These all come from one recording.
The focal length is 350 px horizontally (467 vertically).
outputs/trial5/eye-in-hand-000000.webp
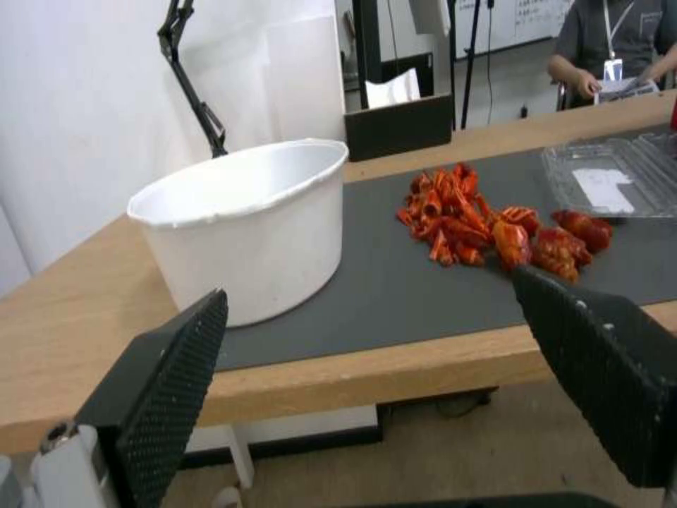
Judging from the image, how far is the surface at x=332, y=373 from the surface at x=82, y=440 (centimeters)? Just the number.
19.4

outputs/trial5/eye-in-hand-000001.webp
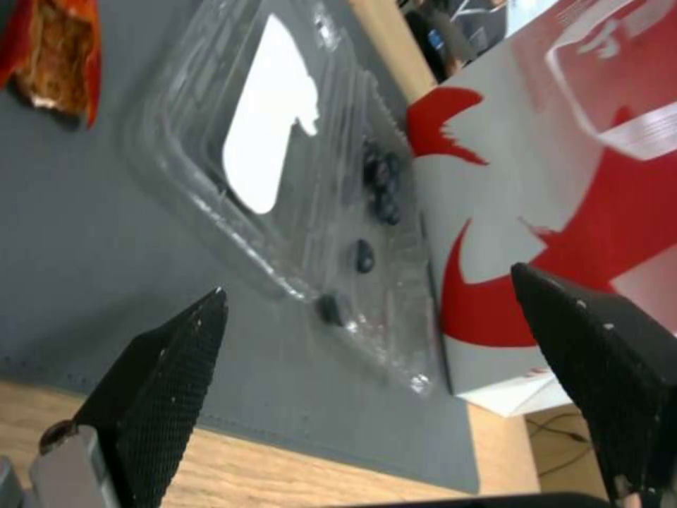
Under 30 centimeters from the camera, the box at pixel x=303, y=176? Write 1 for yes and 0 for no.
1

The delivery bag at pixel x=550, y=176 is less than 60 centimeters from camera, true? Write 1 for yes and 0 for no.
1

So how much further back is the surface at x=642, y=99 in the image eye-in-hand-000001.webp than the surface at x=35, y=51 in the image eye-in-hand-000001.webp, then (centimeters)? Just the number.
17.7

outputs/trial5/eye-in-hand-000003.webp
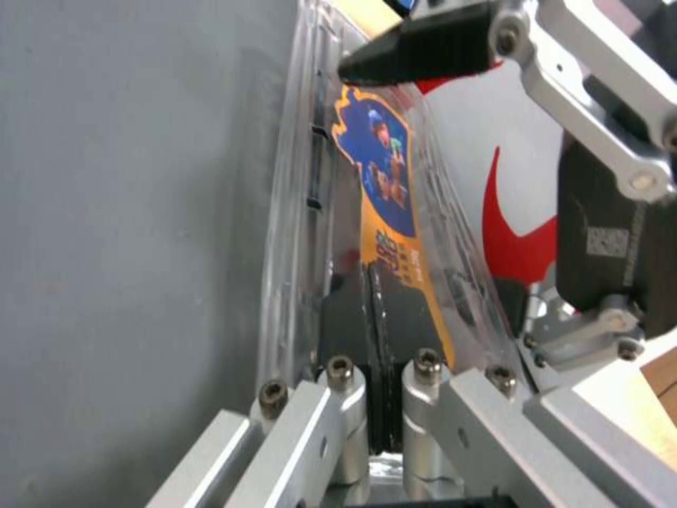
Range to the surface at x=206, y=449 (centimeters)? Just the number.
7.7

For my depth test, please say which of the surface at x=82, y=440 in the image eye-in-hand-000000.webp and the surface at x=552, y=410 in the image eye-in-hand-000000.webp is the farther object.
surface at x=552, y=410 in the image eye-in-hand-000000.webp

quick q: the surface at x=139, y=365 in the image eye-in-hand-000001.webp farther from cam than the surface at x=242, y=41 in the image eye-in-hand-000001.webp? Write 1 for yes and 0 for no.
0

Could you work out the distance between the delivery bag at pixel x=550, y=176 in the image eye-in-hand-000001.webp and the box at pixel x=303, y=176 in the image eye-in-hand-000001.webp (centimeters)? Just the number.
24.5

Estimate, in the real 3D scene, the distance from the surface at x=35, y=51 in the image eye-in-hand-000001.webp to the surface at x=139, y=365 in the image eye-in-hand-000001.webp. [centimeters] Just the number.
7.9

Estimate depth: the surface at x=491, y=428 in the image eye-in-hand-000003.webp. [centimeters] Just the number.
7.2

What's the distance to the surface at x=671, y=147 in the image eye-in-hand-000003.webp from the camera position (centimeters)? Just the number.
9.5

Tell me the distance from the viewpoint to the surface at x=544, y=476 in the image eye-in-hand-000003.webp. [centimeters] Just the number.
6.2

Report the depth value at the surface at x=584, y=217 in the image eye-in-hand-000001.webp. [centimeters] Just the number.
28.9

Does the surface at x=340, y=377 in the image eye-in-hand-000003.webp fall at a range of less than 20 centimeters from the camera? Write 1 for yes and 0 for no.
1

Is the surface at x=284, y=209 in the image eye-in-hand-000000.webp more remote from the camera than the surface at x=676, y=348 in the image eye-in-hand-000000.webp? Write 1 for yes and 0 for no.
1

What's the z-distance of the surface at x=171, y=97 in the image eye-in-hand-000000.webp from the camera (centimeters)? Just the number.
82.4

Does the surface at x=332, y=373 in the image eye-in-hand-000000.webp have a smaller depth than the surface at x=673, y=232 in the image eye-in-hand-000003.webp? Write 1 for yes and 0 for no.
0

